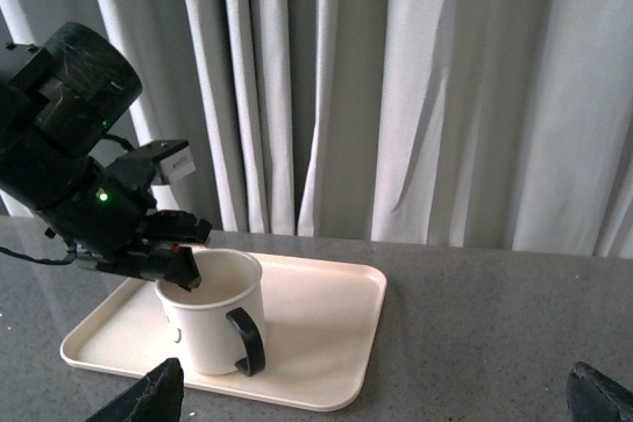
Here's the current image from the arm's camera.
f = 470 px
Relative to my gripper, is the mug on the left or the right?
Left
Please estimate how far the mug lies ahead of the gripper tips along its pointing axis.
0.232 m
